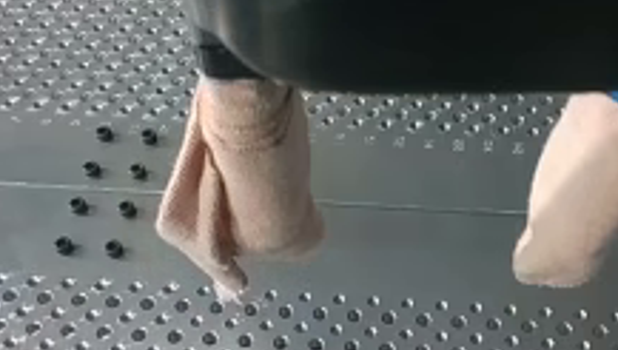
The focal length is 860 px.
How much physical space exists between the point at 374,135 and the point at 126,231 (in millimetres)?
177

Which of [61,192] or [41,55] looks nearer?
[61,192]

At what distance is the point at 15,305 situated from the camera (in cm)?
52.5

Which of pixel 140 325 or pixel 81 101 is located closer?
pixel 140 325

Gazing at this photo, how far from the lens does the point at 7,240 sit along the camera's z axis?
555 mm

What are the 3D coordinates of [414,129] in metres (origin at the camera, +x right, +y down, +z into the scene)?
(0.073, -0.032, 0.598)

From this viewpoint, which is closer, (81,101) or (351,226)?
(351,226)

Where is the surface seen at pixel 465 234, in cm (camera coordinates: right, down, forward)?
(9.9, 3.8, 54.0)

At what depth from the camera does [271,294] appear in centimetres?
52.1

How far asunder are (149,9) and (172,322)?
28.3cm

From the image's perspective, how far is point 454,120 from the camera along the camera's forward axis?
0.60 meters

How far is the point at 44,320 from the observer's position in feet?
1.70

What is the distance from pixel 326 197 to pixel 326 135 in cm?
5.5

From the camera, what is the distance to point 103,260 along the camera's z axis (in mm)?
541

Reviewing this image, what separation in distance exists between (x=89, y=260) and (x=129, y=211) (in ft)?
0.13

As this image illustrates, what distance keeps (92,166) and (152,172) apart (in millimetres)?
40

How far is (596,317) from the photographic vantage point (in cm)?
49.7

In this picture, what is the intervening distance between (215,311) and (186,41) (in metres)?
0.24

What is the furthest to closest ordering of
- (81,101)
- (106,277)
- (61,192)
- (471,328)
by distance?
(81,101) → (61,192) → (106,277) → (471,328)

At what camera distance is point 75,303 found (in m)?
0.52

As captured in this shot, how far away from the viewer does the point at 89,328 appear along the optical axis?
51.2 cm

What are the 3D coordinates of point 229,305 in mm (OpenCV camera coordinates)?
(-47, 77, 516)

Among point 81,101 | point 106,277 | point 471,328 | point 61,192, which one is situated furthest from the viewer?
point 81,101
